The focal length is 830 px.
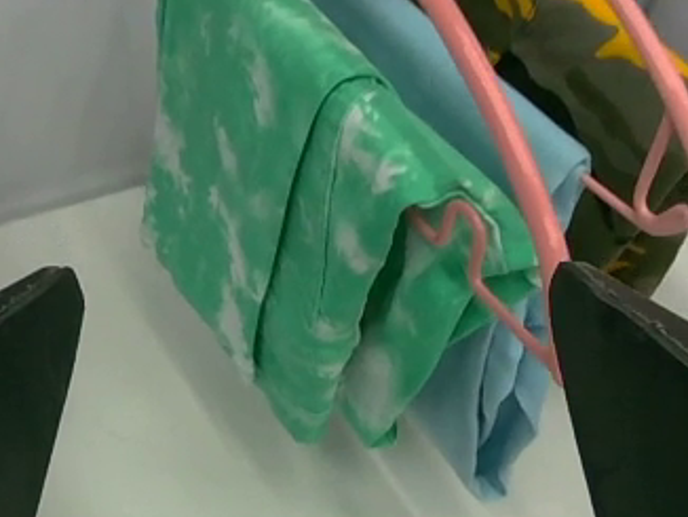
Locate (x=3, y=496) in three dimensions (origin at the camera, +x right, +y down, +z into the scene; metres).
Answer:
(-0.048, 0.033, 0.116)

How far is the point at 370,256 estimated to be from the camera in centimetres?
35.9

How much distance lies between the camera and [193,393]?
2.107 ft

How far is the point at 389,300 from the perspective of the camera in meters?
0.401

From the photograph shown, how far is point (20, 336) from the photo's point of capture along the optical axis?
0.121 metres

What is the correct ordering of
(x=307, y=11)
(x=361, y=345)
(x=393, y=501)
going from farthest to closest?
(x=393, y=501)
(x=361, y=345)
(x=307, y=11)

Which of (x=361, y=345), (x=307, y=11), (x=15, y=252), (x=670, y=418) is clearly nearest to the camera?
(x=670, y=418)

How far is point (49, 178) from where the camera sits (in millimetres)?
759

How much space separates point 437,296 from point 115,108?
472 mm

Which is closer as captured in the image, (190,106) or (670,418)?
(670,418)

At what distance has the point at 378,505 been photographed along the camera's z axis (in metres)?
0.597

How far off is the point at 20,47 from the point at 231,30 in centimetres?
33.2

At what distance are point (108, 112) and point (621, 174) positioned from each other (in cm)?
48.2

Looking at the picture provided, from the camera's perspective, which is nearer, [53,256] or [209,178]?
[209,178]

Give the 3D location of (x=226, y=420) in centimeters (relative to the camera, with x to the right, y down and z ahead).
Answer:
(-8.9, 12.1, 62.9)

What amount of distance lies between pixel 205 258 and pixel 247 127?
0.123m

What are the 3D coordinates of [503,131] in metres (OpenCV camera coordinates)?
(0.053, -0.043, 0.277)

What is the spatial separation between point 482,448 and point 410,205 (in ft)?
0.728

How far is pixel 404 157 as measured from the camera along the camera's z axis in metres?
0.328

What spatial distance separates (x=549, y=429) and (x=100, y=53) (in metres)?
0.486

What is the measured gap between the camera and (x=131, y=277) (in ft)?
2.347

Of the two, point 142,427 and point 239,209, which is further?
point 142,427

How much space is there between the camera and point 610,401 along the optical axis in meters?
0.124
